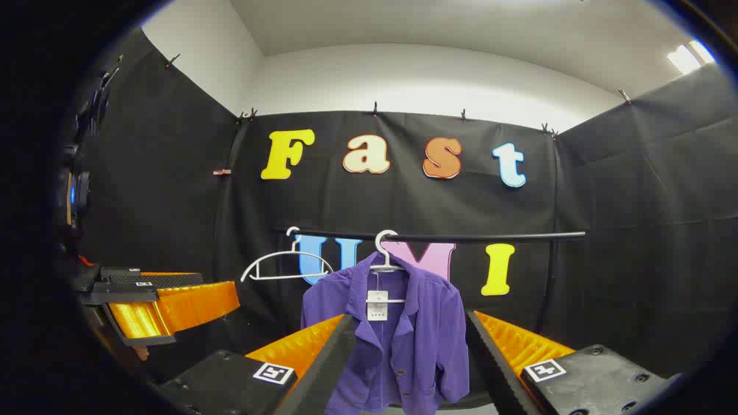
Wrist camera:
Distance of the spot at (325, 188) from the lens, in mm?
~1120 mm

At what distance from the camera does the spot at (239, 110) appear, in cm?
~170.7 cm

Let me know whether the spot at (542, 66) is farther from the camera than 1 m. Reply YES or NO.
YES

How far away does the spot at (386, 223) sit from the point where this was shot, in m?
~1.062 m

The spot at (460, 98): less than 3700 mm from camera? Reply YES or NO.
YES

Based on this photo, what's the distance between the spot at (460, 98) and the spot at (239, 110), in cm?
~187.5 cm

